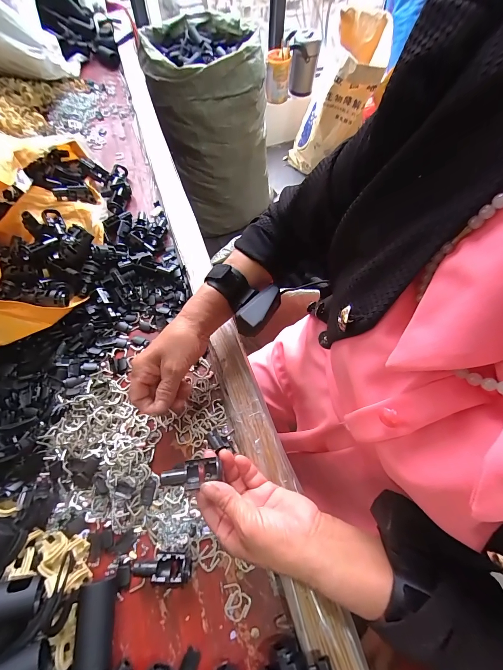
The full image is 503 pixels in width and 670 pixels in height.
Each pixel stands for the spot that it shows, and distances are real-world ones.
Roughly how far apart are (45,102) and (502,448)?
39.64 inches

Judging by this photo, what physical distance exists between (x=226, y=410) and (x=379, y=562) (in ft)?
0.675

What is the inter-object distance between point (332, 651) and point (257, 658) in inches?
2.66

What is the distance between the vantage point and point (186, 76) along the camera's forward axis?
80.8 centimetres

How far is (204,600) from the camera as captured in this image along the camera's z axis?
0.284 meters

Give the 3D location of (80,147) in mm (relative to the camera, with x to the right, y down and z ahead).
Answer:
(-336, -369, 578)

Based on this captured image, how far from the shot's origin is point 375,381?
20.6cm

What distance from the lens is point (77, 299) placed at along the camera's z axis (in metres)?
0.426

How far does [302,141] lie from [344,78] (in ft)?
1.202

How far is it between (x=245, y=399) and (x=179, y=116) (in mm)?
972

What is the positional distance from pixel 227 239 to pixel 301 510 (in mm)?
1344

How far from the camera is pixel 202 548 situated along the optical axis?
30.2 cm

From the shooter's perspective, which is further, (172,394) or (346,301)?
(172,394)

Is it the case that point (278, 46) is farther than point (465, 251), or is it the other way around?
point (278, 46)

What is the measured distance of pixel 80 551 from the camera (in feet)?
0.980

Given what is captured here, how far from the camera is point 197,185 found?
1112 millimetres

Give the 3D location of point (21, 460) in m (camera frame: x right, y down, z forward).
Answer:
(-0.253, 0.139, 0.325)

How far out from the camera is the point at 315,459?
372 mm

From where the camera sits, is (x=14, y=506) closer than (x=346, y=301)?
No

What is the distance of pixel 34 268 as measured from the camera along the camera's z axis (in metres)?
0.432

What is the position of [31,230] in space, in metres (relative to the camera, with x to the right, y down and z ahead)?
(-0.332, -0.159, 0.445)

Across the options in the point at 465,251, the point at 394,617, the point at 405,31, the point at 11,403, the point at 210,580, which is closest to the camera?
the point at 465,251

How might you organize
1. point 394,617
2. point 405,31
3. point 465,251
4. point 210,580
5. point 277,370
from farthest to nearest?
point 405,31 > point 277,370 > point 210,580 > point 394,617 > point 465,251
